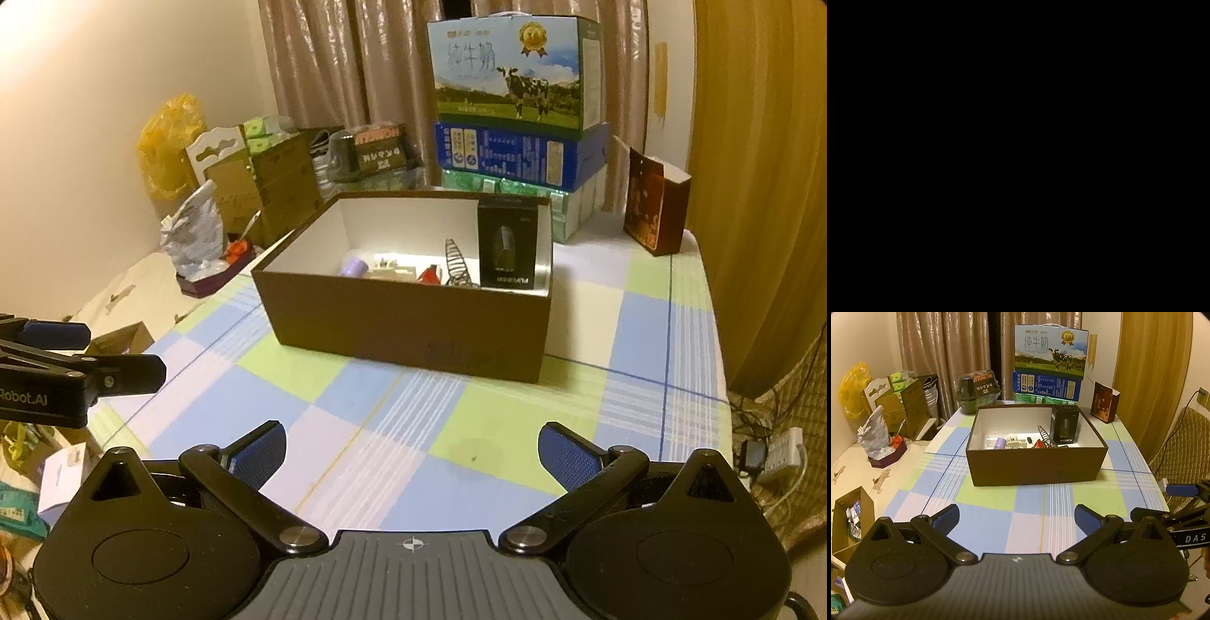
Can you tell me which is farther away, pixel (1002, 565) or the checked bench at (982, 515)?
checked bench at (982, 515)

Can you tell me which is farther away, pixel (966, 521) or pixel (912, 459)?
pixel (912, 459)

Can you tell me which is farther away, pixel (984, 314) or pixel (1110, 508)?
pixel (984, 314)

Can you tell me which is farther away, pixel (1075, 527) or pixel (990, 469)?
pixel (990, 469)

